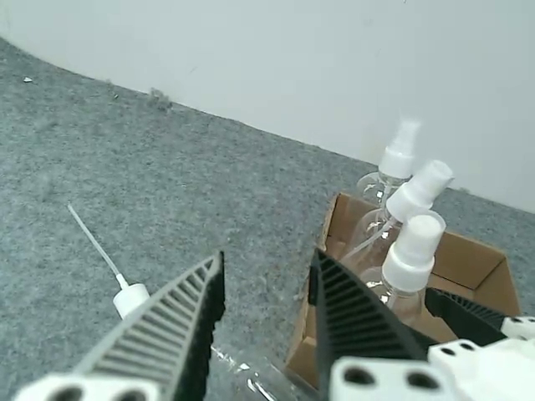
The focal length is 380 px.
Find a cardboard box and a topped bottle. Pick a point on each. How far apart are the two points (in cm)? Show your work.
Cardboard box: pixel (471, 269), depth: about 33.8 cm
Topped bottle: pixel (379, 184), depth: about 28.2 cm
Gap in the image plane: about 12.2 cm
Depth gap = 33.8 - 28.2 = 5.6 cm
Total distance = sqrt(gap in the image plane^2 + depth gap^2) = sqrt(12.2^2 + 5.6^2) = 13.4 cm
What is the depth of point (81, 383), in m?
0.069
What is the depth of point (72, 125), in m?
0.401
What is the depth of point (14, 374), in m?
0.221
